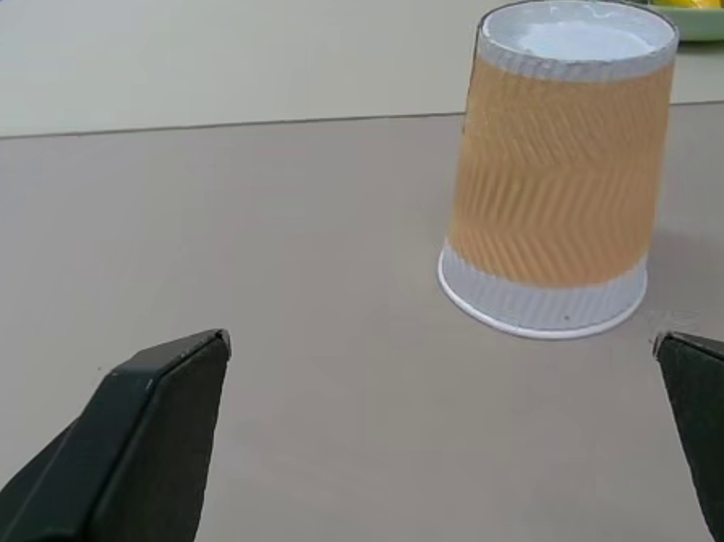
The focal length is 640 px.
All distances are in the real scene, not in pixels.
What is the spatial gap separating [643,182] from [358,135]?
0.168 meters

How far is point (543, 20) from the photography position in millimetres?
192

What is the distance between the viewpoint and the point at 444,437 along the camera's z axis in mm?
187

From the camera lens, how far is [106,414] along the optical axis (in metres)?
0.070

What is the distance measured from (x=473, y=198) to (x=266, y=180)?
0.429 ft

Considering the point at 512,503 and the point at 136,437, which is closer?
the point at 136,437

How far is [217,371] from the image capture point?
0.096 m

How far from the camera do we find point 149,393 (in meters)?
0.073

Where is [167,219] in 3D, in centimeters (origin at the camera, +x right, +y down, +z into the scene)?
(-8.5, -2.3, 28.7)

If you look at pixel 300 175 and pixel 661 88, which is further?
pixel 300 175

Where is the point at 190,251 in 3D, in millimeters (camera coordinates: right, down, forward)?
(-70, -8, 268)

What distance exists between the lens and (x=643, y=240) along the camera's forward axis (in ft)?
0.694

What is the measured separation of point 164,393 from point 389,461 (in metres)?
0.118

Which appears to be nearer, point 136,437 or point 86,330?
point 136,437

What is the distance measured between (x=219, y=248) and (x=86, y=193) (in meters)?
0.087

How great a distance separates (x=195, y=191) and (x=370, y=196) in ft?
0.270

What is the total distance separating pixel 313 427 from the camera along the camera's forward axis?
0.193 meters

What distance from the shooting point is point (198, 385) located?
0.087 meters

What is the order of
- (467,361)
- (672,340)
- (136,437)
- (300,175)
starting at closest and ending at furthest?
1. (136,437)
2. (672,340)
3. (467,361)
4. (300,175)

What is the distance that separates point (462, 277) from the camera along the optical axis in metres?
0.224

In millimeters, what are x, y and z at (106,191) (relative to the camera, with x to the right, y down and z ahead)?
(-121, -37, 309)

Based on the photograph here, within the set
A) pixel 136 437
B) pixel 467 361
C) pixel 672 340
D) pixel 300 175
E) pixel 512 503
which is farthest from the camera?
pixel 300 175
